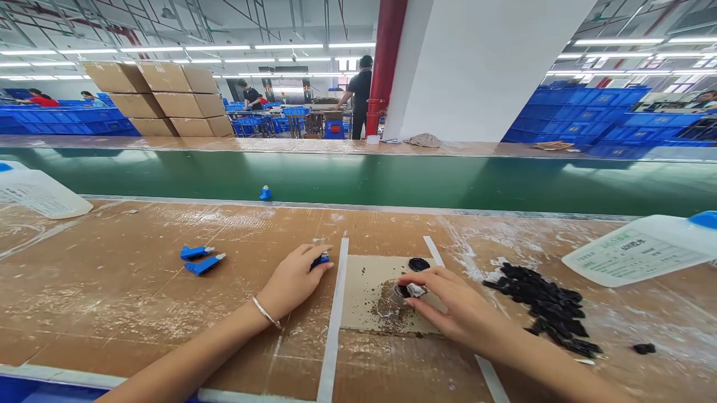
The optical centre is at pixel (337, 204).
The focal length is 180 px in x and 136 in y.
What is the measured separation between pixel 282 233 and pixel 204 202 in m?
0.318

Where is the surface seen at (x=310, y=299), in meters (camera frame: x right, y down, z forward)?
(-0.042, 0.194, 0.276)

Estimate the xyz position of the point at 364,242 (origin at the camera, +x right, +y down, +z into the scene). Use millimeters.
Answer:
(56, 105, 380)

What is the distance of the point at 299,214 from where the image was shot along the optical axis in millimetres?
465

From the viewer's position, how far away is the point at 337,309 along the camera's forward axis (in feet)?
0.855

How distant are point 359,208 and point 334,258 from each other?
20.8 cm

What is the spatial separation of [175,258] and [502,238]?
68.5 centimetres

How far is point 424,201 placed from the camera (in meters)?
1.711

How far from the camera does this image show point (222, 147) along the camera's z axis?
108.5 cm

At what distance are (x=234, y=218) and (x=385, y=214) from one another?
0.389 m

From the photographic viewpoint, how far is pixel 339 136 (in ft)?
10.549

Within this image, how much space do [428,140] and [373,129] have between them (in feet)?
2.764

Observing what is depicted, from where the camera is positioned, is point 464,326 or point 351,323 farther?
point 351,323

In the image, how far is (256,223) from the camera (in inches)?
17.28

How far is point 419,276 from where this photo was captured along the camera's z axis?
0.692 ft

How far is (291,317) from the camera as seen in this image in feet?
0.833

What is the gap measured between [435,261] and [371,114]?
186.9 cm

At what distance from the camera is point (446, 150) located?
3.570ft

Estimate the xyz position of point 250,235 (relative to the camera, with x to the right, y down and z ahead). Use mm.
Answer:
(-197, 89, 401)
